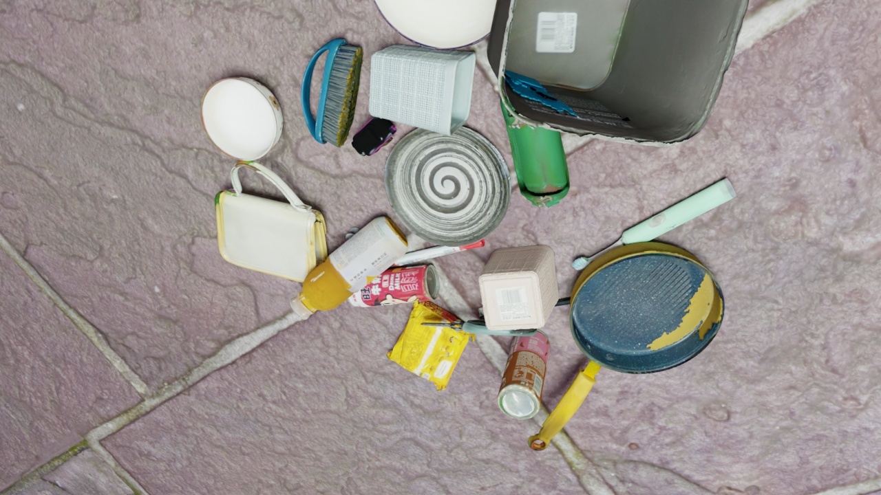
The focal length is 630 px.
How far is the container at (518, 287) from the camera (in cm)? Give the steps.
Edges: (518, 246), (518, 329)
Real size across the line of sight ~ 11.2 cm
Size in pixels = 329 - 246 = 83 px
Distance from the camera = focal length * real size / size in pixels = 630 * 11.2 / 83 = 85.0 cm
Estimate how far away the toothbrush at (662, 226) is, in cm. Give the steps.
Edges: (573, 268), (733, 186)
Real size across the line of sight ~ 23.3 cm
Size in pixels = sqrt((733 - 573)**2 + (268 - 186)**2) = 180 px
Distance from the camera = focal length * real size / size in pixels = 630 * 23.3 / 180 = 81.5 cm
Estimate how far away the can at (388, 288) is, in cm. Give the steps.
Edges: (348, 298), (438, 289)
Real size across the line of sight ~ 13.6 cm
Size in pixels = sqrt((438 - 348)**2 + (298 - 289)**2) = 90 px
Distance from the camera = focal length * real size / size in pixels = 630 * 13.6 / 90 = 95.2 cm
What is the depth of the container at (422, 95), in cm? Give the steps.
Edges: (369, 89), (472, 89)
Real size across the line of sight ~ 12.7 cm
Size in pixels = 472 - 369 = 103 px
Distance from the camera = focal length * real size / size in pixels = 630 * 12.7 / 103 = 77.7 cm
